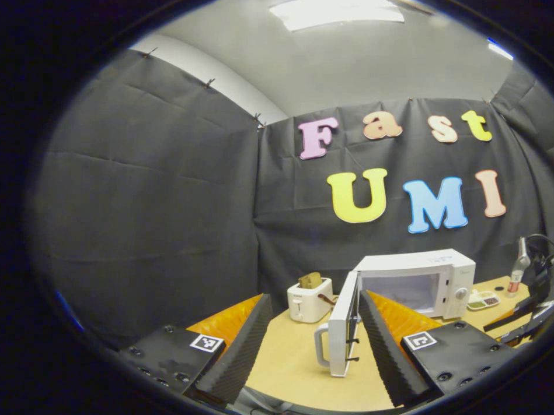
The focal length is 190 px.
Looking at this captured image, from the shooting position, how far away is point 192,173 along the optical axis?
0.912 meters

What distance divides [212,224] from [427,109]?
1659 mm

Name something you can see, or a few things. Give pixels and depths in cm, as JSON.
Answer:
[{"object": "toaster", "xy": [308, 298], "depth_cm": 62.5}]

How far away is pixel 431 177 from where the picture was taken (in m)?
0.765

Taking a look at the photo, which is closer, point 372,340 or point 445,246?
point 372,340

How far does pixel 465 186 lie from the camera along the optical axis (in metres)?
0.632

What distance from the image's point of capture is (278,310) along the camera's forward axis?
1101mm

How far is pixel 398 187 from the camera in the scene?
86.3 centimetres

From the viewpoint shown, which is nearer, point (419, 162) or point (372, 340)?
point (372, 340)

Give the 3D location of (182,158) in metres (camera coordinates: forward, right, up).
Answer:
(0.866, -0.510, 0.285)

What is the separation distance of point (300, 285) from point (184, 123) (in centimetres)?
113.6

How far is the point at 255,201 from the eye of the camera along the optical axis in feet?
4.178

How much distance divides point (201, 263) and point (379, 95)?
3073 mm

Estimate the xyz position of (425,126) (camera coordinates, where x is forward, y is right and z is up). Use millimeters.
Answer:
(816, 924, 623)

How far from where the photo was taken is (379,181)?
92.0 centimetres

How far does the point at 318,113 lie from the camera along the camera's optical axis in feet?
4.355

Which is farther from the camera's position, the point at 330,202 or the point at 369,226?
the point at 330,202

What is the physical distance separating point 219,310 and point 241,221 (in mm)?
607
